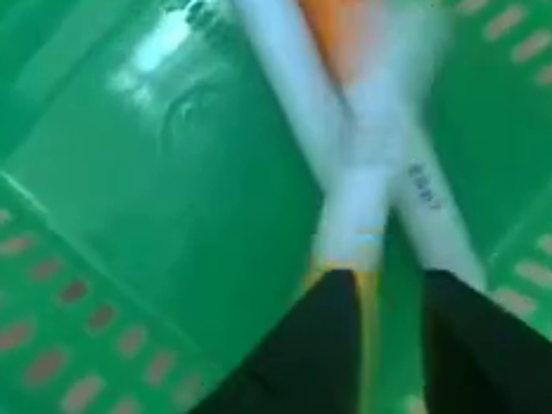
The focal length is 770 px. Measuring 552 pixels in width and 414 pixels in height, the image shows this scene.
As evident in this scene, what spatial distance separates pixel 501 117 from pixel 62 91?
3.59 inches

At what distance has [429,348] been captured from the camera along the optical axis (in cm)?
9.7

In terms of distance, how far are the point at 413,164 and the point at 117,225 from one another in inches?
2.50

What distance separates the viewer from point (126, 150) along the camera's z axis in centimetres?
16.1

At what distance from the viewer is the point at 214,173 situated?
161mm

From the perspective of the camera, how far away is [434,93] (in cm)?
15.8

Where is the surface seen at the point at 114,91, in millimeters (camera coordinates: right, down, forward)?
(-33, -24, 161)

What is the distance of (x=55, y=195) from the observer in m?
0.162

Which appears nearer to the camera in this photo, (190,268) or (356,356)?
(356,356)

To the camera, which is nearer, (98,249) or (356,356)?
(356,356)

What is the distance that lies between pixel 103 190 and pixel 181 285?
0.025m

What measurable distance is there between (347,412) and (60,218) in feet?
0.347

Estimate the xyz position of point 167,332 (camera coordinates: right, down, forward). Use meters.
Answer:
(-0.022, 0.026, 0.162)

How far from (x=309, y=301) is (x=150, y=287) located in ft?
0.247

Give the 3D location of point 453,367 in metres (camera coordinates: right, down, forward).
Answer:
(0.020, 0.018, 0.086)

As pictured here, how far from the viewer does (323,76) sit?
14.2 cm

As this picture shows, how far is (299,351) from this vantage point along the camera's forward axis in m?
0.079

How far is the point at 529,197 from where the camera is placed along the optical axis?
158mm

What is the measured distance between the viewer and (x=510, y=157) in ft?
0.517

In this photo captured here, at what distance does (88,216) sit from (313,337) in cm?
9.1
